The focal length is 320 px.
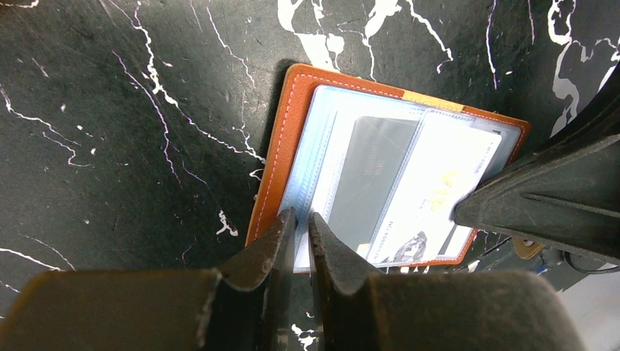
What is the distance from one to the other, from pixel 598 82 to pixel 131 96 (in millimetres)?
271

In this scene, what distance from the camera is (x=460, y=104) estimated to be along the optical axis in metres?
0.167

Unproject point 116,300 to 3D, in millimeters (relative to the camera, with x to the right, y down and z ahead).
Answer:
(-19, 12, 32)

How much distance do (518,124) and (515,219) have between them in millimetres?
58

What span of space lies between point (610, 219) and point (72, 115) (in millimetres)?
236

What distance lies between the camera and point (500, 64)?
0.167 m

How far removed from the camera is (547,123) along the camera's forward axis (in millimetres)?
201

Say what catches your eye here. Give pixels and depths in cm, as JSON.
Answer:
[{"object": "white card", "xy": [432, 197], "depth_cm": 17.6}, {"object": "dark card", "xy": [373, 175], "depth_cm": 15.7}]

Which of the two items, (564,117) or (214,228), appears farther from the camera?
(564,117)

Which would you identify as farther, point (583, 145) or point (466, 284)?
point (583, 145)

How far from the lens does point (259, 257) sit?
0.089m

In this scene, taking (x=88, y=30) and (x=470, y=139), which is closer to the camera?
(x=88, y=30)

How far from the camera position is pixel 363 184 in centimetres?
15.7

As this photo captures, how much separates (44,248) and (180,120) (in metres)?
0.073

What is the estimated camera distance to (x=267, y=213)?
0.485 feet

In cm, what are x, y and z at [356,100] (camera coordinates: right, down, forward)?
(2.3, -3.4, 13.8)

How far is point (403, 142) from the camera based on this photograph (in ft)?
0.510

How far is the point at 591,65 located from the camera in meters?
0.194
